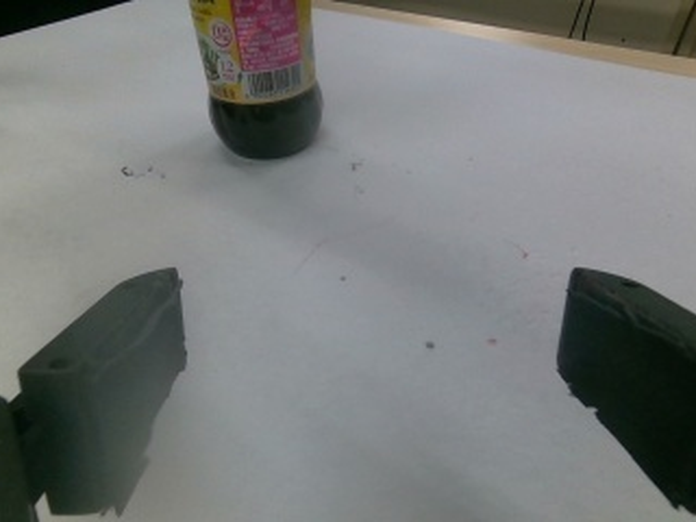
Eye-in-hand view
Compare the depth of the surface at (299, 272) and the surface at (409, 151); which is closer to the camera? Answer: surface at (299, 272)
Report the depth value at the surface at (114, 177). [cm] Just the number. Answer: 26.2
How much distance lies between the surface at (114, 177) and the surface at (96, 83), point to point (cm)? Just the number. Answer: 16.1
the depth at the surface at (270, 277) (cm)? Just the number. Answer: 19.7
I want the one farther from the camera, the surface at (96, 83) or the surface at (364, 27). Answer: surface at (364, 27)
